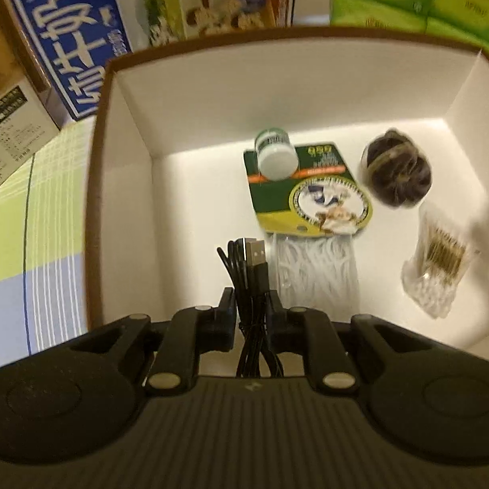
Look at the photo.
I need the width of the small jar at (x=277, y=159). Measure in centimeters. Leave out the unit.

3.1

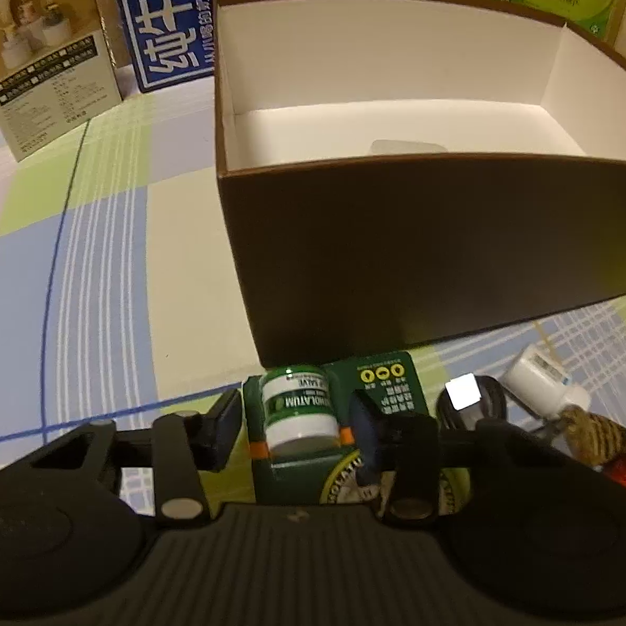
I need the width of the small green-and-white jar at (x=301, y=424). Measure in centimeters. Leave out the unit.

2.8

